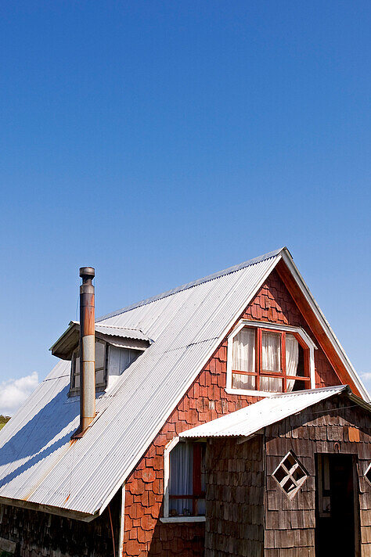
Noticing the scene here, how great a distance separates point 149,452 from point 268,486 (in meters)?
2.95

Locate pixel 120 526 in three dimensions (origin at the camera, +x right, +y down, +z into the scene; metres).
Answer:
(-1.44, 5.55, 14.10)

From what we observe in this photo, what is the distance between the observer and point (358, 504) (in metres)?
14.8

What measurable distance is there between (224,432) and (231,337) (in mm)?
3500

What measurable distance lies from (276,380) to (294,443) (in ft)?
14.3

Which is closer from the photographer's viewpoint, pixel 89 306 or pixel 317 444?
pixel 317 444

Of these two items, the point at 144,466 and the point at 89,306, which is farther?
the point at 89,306

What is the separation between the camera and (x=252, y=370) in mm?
17988

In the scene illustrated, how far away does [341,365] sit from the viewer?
19.6m

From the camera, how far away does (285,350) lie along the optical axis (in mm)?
18816

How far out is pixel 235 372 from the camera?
17.5 meters

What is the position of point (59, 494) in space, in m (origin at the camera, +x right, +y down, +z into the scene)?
(-3.07, 5.23, 15.36)

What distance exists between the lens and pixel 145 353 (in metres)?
19.2

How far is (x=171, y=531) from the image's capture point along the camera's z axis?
1483 centimetres

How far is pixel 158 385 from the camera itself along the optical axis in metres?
16.6

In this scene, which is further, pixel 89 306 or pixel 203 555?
pixel 89 306

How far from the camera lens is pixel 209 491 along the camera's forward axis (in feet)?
49.9

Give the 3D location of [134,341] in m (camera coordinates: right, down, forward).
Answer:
(-1.52, 1.88, 19.21)

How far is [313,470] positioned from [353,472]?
1.36 meters

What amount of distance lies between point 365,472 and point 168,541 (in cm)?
489

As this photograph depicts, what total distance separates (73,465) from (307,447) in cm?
595
